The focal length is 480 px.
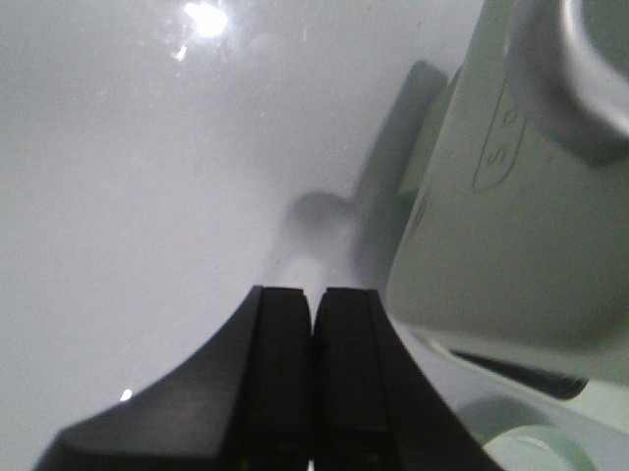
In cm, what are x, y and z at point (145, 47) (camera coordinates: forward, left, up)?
(30.6, 10.7, 10.5)

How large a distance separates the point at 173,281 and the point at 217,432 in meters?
0.244

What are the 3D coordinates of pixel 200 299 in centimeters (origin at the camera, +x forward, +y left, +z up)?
(30.2, 7.2, -5.4)

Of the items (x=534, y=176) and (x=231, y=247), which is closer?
(x=534, y=176)

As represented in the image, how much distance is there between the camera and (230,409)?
70 millimetres

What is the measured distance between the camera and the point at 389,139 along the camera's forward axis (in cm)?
37.0

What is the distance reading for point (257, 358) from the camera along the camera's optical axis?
0.088 metres

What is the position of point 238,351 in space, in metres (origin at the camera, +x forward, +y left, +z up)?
(0.086, 0.014, -0.025)

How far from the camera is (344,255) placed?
0.345m

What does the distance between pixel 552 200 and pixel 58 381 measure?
0.263 meters

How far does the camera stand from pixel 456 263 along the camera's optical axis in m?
0.196

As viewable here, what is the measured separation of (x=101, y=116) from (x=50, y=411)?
169mm

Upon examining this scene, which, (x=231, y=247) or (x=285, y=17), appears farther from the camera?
(x=285, y=17)

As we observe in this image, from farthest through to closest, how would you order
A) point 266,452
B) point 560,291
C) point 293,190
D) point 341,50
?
point 341,50 → point 293,190 → point 560,291 → point 266,452

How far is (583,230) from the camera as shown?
0.134 m

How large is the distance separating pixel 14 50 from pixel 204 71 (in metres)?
0.108

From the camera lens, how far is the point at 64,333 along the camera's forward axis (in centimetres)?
27.1

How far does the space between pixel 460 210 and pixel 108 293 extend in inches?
7.99

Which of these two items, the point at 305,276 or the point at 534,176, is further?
the point at 305,276

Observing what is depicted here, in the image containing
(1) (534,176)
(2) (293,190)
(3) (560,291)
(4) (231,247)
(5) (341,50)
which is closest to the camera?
(3) (560,291)

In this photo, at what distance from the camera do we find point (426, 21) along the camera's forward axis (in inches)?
15.57

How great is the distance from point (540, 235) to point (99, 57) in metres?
0.267

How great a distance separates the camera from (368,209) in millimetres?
357
